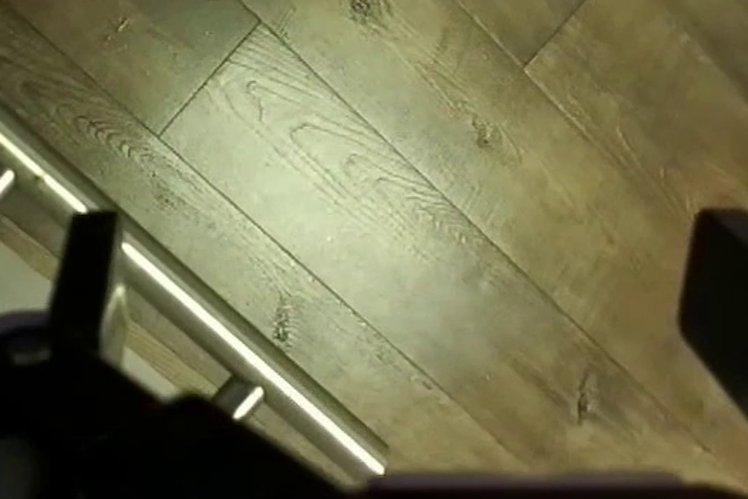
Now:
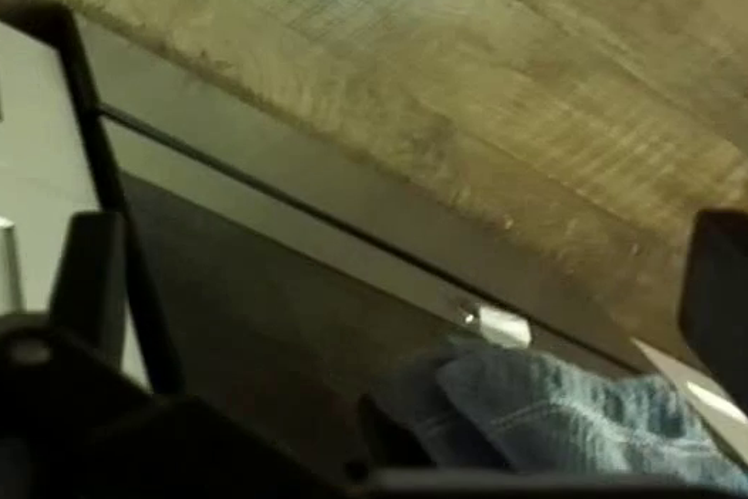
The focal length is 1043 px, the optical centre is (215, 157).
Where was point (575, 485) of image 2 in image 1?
on the gripper
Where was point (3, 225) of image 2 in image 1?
out of view
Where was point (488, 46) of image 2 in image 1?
out of view
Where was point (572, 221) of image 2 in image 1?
out of view
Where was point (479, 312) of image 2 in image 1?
out of view
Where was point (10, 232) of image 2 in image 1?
out of view
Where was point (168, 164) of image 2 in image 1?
out of view
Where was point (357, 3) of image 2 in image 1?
out of view
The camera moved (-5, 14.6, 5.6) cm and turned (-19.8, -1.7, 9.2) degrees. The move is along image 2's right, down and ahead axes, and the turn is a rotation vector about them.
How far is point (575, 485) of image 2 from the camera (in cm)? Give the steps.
In image 1: it moves with the camera, so can't triangulate
Estimated depth: about 9.9 cm
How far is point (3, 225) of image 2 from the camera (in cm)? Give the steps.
In image 1: out of view, so can't triangulate
Estimated depth: about 59.1 cm
